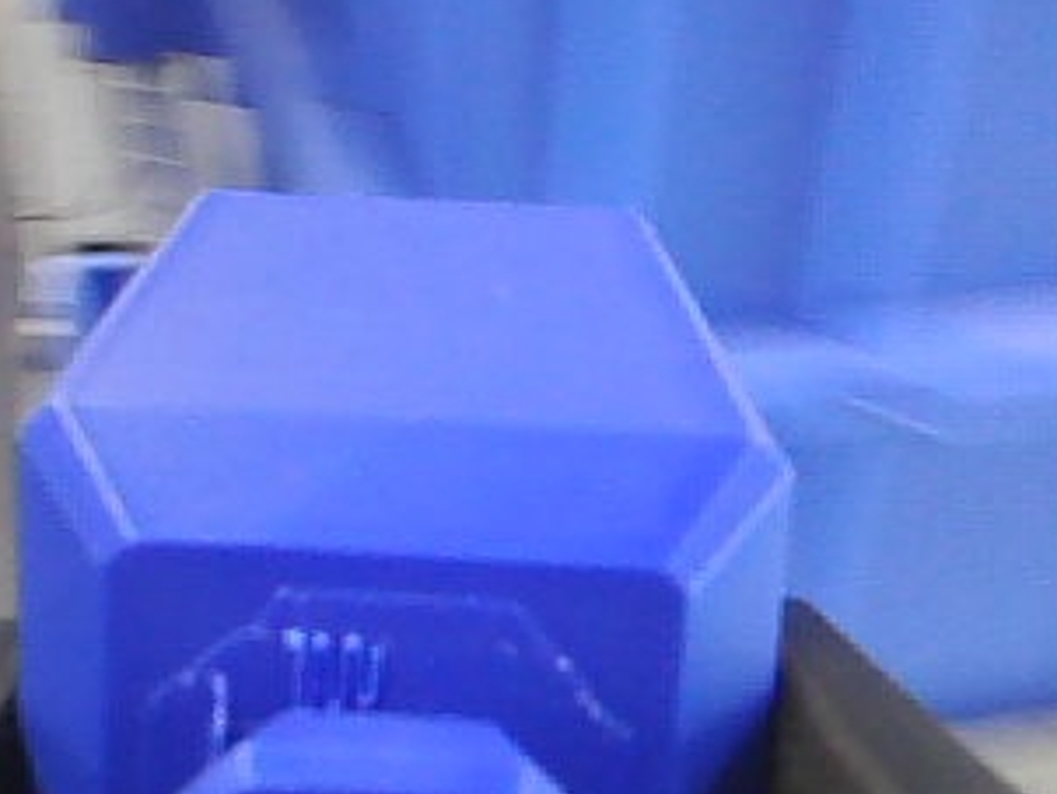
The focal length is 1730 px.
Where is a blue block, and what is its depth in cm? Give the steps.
Pixel: (397, 540)
Opposite edges: (22, 694), (775, 694)
Span in pixels = 775 − 22 = 753 px
Real span ≈ 4.4 cm
Depth = focal length × real span / span in pixels = 1730 × 4.4 / 753 = 10.1 cm
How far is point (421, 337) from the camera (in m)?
0.115
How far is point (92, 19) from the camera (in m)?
0.851
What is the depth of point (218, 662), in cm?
9.4
